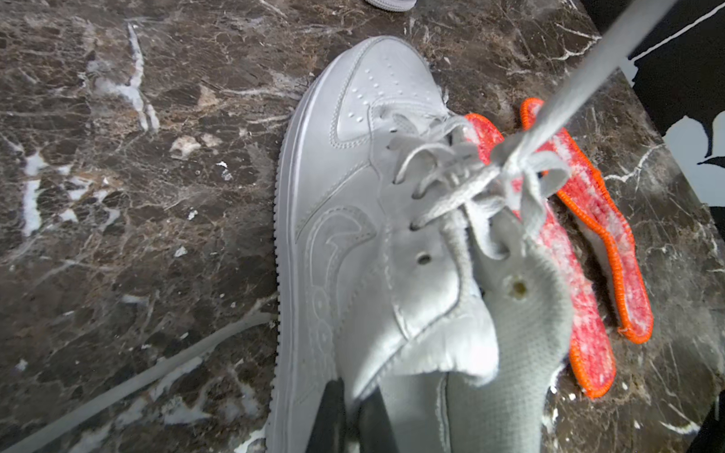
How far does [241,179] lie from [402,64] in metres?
0.12

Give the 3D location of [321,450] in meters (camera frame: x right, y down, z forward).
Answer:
(-0.009, 0.046, 0.067)

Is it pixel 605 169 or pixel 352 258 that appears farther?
pixel 605 169

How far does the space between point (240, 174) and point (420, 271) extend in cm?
14.0

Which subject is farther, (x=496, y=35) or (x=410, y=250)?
(x=496, y=35)

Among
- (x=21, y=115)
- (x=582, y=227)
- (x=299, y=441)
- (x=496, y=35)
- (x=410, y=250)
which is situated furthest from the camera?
(x=496, y=35)

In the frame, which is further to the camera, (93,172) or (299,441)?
(93,172)

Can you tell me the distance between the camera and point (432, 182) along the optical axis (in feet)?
0.34

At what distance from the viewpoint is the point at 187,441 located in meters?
0.14

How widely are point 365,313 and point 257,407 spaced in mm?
107

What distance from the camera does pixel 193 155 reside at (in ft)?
0.56

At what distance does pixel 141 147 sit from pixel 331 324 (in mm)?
143

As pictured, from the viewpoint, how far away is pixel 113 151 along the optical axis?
15.4cm

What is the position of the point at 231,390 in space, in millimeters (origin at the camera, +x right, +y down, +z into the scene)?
(-65, 76, 149)

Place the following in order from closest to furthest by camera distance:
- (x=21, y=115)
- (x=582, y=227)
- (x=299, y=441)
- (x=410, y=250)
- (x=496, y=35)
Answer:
1. (x=410, y=250)
2. (x=299, y=441)
3. (x=21, y=115)
4. (x=582, y=227)
5. (x=496, y=35)

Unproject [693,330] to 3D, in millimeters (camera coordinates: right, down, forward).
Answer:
(346, 102, 344)

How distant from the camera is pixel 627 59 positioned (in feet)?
1.74

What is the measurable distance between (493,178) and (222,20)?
216 mm

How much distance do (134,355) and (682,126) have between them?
2.401 ft

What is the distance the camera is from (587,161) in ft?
1.10

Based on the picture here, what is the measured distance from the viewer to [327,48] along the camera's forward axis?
241mm

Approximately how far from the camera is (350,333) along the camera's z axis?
86 mm

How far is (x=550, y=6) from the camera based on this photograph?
44.8 centimetres
